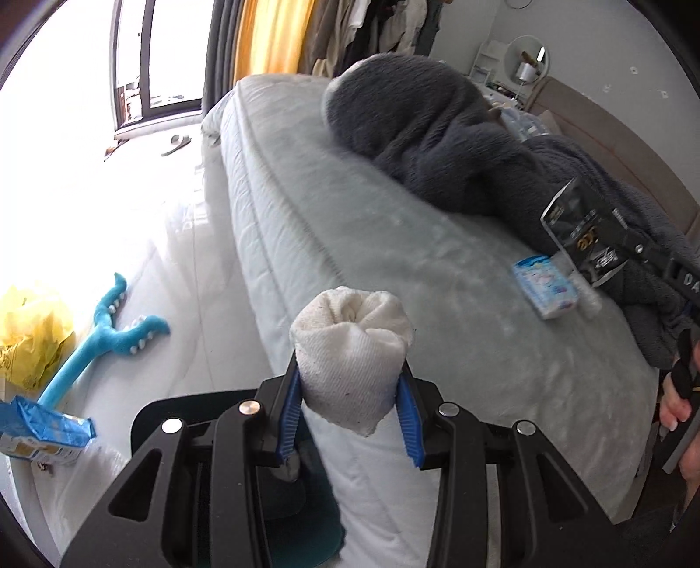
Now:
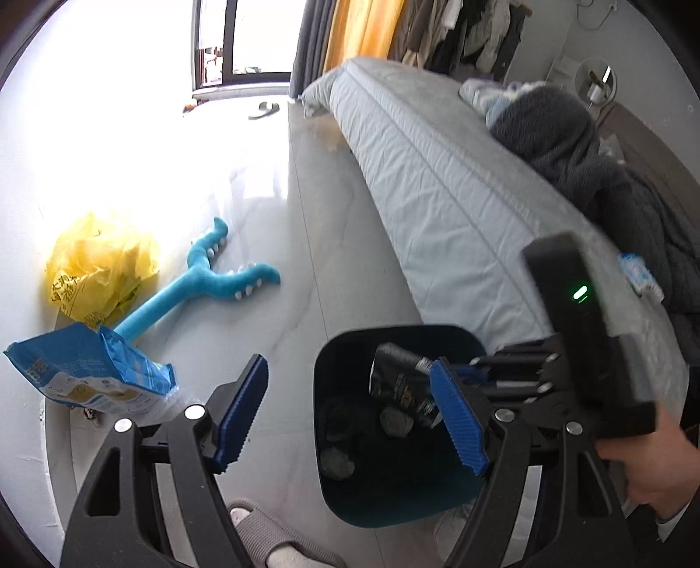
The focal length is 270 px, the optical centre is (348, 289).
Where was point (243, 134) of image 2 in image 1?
[152, 175]
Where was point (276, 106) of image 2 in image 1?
[186, 138]
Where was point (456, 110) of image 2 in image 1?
[298, 119]
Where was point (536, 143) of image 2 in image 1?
[372, 134]
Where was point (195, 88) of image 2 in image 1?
[117, 128]
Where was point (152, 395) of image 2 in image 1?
[72, 448]
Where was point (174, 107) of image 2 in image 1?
[96, 152]
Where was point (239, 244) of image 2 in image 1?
[136, 295]
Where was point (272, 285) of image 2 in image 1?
[163, 335]
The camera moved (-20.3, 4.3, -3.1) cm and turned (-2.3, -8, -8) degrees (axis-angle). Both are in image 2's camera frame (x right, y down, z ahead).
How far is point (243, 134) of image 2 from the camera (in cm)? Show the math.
Match in image 1: (152, 175)
Lens distortion: too large to triangulate
Depth by eye ≈ 106.8 cm
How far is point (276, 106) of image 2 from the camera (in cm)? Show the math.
Match in image 1: (186, 138)
Lens distortion: too large to triangulate
Depth by eye ≈ 129.5 cm
